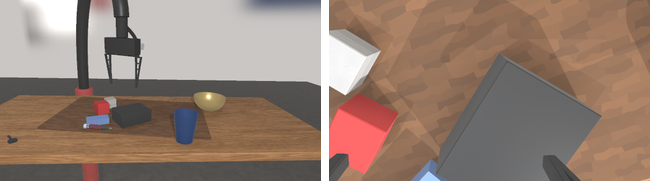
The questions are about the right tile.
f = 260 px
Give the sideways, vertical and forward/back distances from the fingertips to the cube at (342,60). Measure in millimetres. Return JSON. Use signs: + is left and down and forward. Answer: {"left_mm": 91, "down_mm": -41, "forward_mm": 81}
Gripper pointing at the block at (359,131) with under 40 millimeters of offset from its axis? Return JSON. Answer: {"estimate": false}
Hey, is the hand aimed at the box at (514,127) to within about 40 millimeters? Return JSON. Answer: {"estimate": false}
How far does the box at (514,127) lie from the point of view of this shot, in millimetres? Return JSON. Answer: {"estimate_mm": 217}
